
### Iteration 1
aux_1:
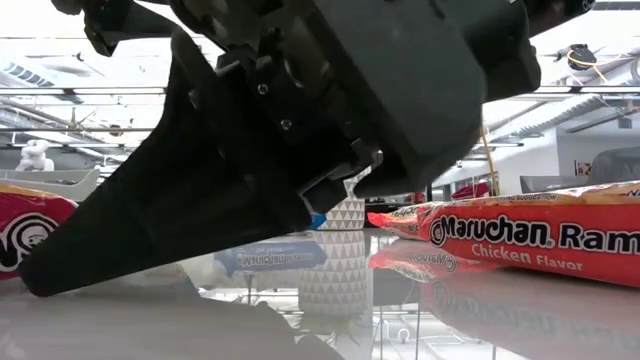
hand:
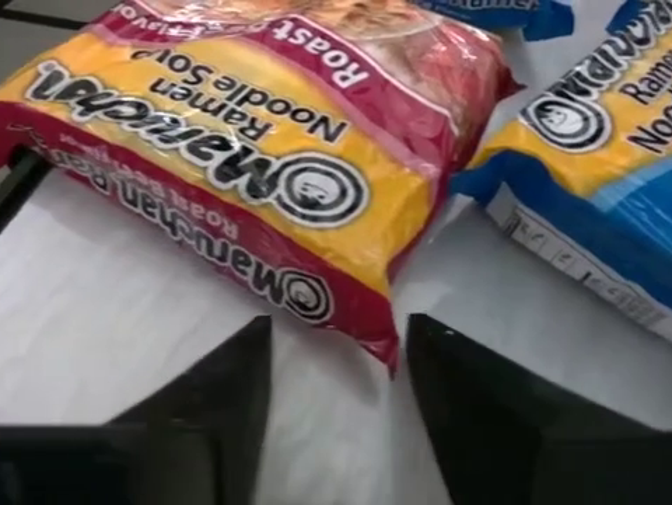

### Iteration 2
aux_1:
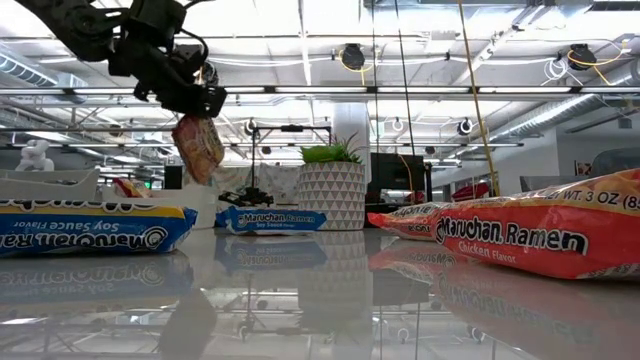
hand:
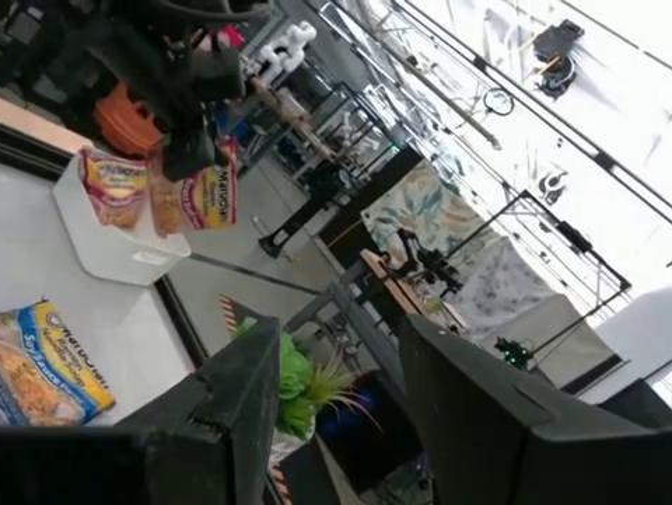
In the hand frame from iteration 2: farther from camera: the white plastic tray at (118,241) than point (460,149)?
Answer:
No
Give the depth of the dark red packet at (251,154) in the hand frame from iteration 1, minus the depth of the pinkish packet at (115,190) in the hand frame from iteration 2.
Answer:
-51.9 centimetres
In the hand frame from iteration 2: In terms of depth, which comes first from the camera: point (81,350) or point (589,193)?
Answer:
Point (81,350)
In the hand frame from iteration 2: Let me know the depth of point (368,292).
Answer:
301.4 centimetres
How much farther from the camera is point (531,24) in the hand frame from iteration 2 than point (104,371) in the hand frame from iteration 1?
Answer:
415.7 centimetres
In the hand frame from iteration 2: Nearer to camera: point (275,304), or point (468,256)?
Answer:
Point (275,304)
